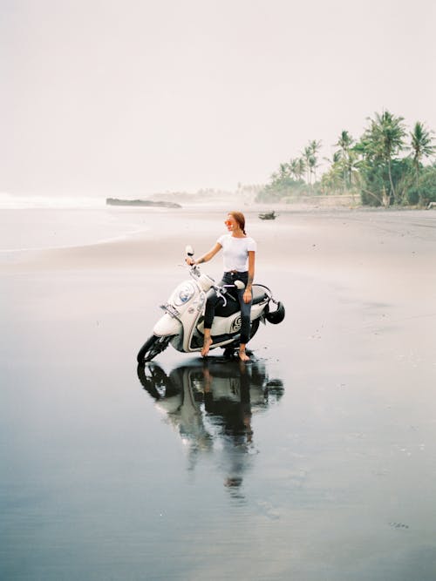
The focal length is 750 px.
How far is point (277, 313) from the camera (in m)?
9.148
